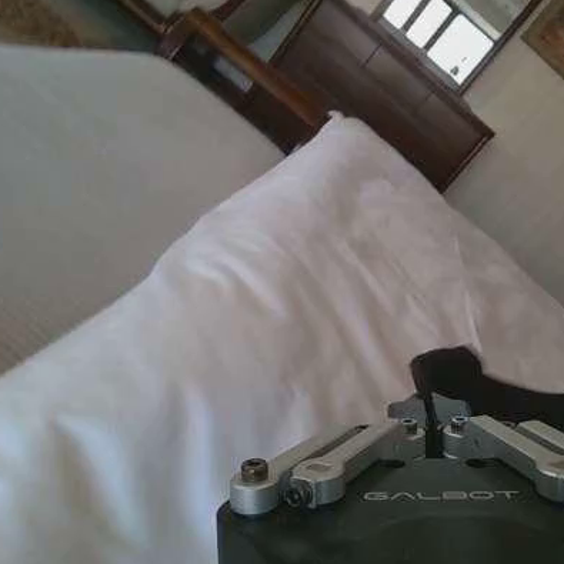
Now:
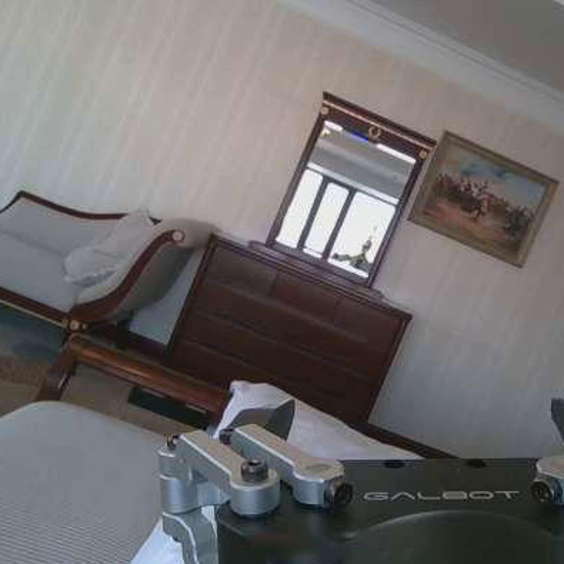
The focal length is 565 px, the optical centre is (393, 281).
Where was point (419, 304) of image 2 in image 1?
[502, 128]
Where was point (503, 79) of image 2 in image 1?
out of view
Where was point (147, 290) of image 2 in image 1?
[245, 24]
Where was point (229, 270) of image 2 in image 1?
[329, 28]
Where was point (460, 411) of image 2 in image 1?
[502, 248]
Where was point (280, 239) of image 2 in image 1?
[386, 17]
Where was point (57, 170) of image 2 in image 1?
out of view
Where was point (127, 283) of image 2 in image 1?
[231, 5]
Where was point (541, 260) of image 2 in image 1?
out of view
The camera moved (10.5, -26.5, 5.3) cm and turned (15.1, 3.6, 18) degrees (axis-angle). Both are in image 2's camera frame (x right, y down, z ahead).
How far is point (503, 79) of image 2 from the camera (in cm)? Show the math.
Match in image 1: out of view, so can't triangulate
Estimated depth ≈ 348.5 cm
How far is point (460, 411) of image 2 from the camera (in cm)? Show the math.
Match in image 1: (502, 248)
Lens distortion: small
With the camera's turn undone = (502, 248) rotated by (-15.1, -3.6, -18) degrees = (475, 369)
Shift in y = 369 - 411 = -42 px
Pixels from centre = 369 - 281 = 88 px
Depth = (focal length * move down - pixels from centre * move ahead) / shift = (565 * (-26.5) - 88 * 5.3) / (-42) = (-14972.5 - 466.4) / (-42) = -15438.9 / (-42) = 367.6 cm
